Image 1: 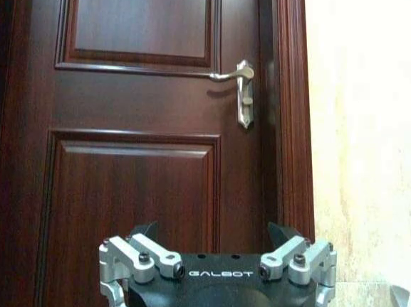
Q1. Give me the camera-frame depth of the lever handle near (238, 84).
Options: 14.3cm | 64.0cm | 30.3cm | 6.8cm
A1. 64.0cm

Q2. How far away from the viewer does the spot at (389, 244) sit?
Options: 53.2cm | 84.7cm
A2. 53.2cm

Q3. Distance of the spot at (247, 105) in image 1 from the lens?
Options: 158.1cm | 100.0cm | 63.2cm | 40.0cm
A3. 63.2cm

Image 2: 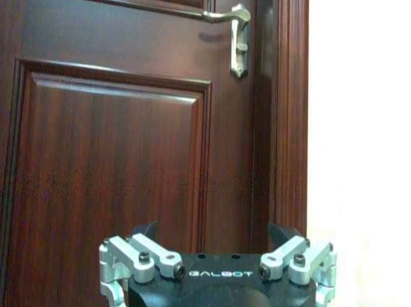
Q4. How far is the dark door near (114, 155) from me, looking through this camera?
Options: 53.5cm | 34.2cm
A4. 53.5cm

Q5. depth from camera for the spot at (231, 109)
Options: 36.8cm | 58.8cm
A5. 58.8cm

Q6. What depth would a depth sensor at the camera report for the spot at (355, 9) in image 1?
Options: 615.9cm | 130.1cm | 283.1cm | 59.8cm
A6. 59.8cm

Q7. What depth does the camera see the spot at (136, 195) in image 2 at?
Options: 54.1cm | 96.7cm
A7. 54.1cm

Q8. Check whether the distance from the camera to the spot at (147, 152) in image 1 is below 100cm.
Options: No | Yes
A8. Yes

